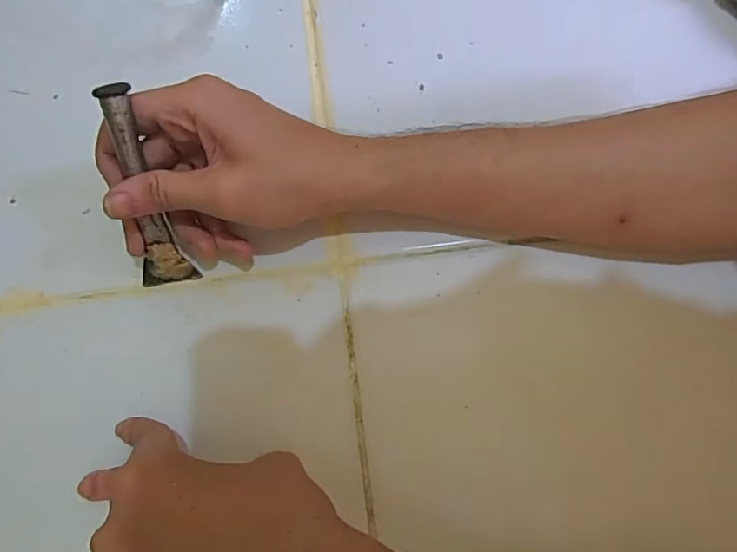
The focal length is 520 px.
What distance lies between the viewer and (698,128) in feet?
0.86

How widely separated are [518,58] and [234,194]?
0.728 feet

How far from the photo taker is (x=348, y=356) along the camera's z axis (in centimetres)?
29.1

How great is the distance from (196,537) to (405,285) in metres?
0.18

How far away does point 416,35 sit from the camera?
35.1cm

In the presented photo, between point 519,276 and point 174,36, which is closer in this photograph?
point 519,276

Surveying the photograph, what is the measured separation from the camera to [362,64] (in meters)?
0.35

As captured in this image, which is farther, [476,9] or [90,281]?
[476,9]

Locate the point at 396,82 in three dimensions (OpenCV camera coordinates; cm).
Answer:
(1.9, -12.9, 34.3)

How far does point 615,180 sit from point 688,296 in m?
0.09

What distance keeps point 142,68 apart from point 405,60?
0.18 metres

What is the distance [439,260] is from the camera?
306mm

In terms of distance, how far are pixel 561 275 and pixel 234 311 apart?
190mm

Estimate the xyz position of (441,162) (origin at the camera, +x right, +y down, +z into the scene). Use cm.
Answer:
(3.7, -5.8, 26.6)

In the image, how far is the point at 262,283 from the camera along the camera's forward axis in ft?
0.99

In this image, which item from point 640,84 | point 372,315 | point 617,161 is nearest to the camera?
point 617,161

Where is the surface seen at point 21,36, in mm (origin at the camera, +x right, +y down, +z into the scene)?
(-237, -164, 353)

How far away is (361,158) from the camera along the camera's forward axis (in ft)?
0.87

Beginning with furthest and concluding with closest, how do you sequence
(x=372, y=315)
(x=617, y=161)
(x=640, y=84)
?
(x=640, y=84) > (x=372, y=315) > (x=617, y=161)

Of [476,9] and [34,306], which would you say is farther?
[476,9]

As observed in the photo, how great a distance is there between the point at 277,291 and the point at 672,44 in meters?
0.31

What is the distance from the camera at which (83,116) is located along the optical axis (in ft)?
1.12

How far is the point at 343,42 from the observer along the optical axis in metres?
0.35
